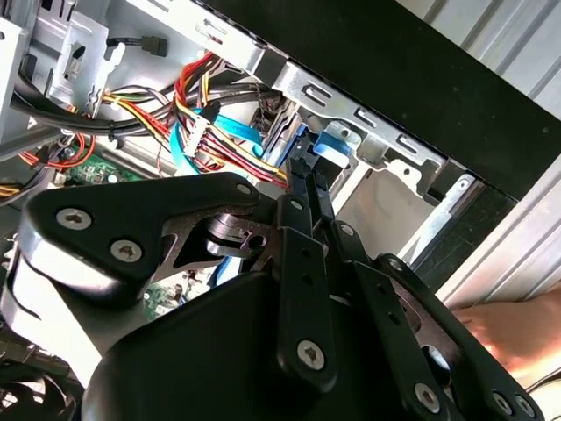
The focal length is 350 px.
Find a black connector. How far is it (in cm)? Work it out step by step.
Position in the image: (152, 44)
Endpoints: (140, 42), (167, 49)
Span in the image = √((167 - 140)² + (49 - 42)²) = 28 px
Actual span ≈ 2.2 cm
Depth = focal length × actual span / span in the image = 350 × 2.2 / 28 = 27.5 cm
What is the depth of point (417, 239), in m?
0.17
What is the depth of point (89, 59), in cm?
23.5
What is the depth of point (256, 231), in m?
0.11
